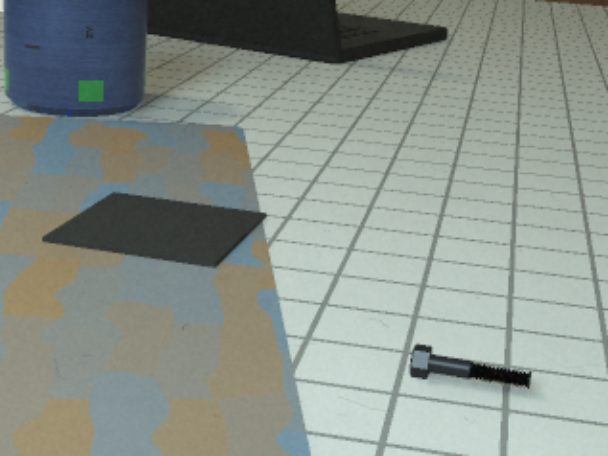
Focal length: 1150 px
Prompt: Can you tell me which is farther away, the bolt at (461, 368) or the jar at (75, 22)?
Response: the jar

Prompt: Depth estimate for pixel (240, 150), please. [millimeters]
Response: 636 millimeters

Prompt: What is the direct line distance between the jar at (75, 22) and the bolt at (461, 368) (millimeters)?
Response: 391 millimeters

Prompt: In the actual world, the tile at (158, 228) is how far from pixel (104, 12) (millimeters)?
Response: 231 millimeters

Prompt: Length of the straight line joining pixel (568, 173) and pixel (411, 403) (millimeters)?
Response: 323 millimeters

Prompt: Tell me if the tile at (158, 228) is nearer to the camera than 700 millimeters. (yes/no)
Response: yes

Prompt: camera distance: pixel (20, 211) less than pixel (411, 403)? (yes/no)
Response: no

